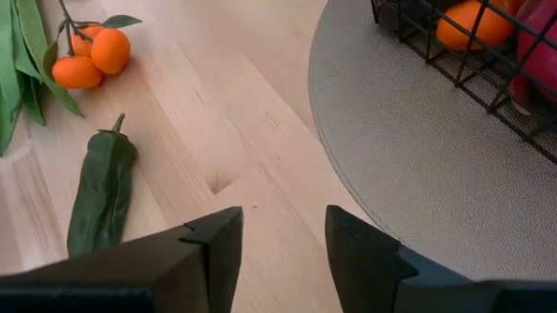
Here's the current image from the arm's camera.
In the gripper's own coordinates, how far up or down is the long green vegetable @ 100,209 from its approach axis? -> It's 6.5 cm down.
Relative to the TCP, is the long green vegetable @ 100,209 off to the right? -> Nope.
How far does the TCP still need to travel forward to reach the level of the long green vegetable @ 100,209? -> Looks like 13.2 cm.
